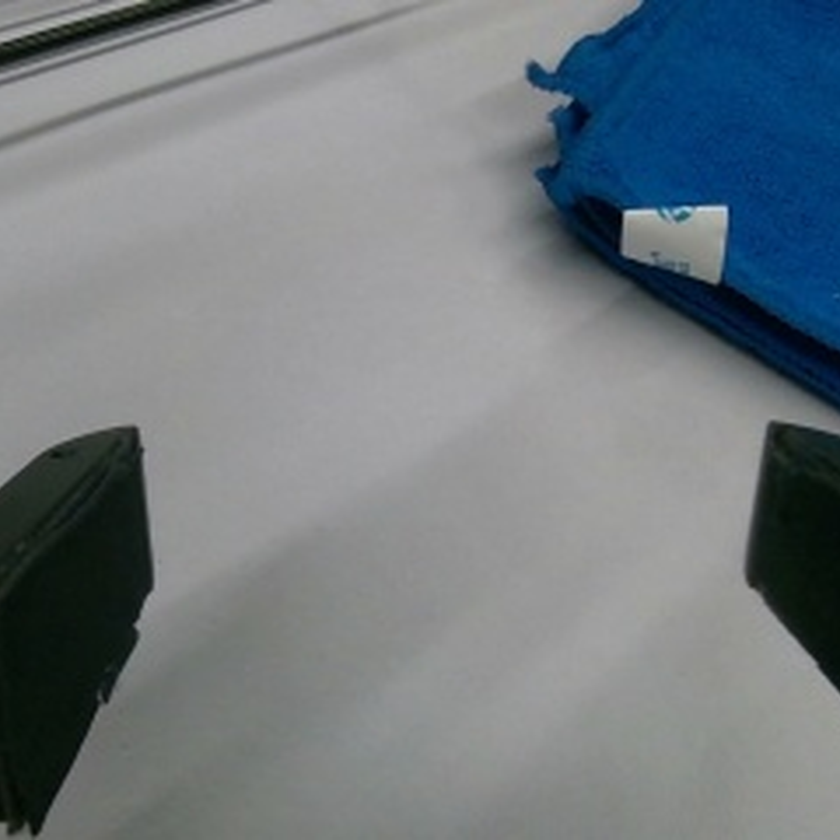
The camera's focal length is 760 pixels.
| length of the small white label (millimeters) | 21 |
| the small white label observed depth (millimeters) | 163 |
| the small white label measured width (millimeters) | 13 |
